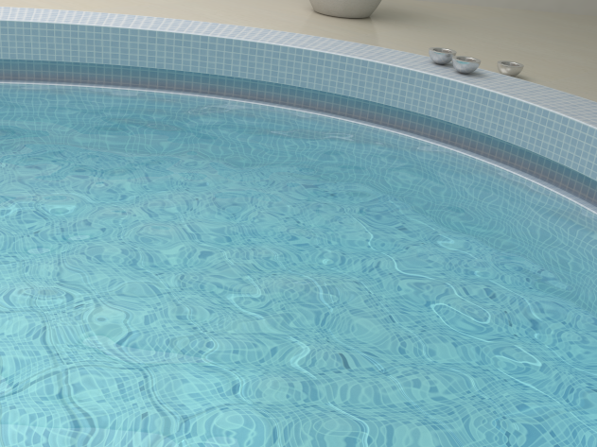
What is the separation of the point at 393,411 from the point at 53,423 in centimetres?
84

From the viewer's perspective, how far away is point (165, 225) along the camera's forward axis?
301cm

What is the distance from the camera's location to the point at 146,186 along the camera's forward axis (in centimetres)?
333

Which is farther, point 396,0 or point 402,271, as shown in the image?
point 396,0

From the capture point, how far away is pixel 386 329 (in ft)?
8.19

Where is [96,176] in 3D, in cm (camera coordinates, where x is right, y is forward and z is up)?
(-82, 338, 19)

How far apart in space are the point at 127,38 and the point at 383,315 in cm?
256

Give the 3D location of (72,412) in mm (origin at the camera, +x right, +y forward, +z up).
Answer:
(-542, 1969, -453)

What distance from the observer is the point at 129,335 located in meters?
2.31

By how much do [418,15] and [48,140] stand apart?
3.35 m

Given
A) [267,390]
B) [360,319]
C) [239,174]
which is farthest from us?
[239,174]

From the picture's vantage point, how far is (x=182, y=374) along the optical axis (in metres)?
2.16

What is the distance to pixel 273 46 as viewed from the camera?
4430 mm

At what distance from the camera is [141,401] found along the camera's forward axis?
2040 mm

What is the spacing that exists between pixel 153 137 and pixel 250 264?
1324mm

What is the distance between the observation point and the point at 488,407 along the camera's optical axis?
2181mm

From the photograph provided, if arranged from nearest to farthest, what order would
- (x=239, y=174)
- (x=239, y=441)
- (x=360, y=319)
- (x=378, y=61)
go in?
1. (x=239, y=441)
2. (x=360, y=319)
3. (x=239, y=174)
4. (x=378, y=61)

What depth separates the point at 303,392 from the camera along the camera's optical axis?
2151mm

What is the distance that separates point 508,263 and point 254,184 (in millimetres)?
1075

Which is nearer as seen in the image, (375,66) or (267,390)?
(267,390)

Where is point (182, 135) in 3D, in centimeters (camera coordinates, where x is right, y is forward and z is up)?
(-55, 396, 41)

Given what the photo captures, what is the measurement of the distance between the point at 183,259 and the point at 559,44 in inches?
148

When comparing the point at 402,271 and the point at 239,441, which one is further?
the point at 402,271
